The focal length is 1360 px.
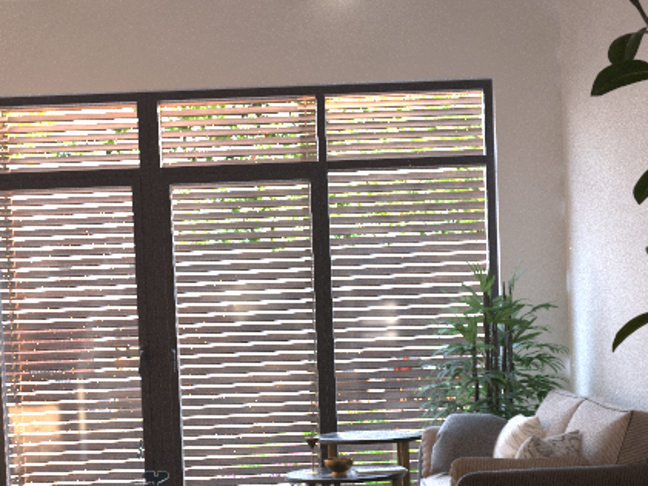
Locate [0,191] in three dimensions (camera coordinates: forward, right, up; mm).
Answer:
(9177, -2144, 333)

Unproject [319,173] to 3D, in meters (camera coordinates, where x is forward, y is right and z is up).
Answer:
(9.14, -0.03, 0.45)

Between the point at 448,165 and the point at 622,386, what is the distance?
238 centimetres

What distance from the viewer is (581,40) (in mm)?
8368

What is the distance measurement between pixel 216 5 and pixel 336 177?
4.44 feet

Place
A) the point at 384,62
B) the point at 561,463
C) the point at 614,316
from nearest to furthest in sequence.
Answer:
the point at 561,463 → the point at 614,316 → the point at 384,62

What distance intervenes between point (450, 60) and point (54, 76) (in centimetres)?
258

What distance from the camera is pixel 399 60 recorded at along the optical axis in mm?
9083

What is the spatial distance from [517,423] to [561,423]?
1.07ft

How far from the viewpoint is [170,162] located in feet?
30.3

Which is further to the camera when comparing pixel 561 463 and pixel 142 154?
pixel 142 154

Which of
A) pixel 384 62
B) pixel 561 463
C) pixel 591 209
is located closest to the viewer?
pixel 561 463

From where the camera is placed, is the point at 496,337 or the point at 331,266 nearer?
the point at 496,337

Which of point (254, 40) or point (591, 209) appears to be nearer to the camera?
point (591, 209)

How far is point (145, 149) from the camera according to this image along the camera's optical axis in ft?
30.0

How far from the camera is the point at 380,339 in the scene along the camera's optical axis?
9.14 m

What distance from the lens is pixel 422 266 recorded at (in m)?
9.17

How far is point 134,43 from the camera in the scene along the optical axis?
909 cm

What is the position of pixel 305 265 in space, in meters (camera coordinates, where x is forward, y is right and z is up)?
(9.18, -0.12, -0.15)

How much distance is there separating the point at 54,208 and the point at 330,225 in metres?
1.84

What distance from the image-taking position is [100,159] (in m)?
9.22

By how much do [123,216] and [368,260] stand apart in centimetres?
166

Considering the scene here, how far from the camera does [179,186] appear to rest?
363 inches
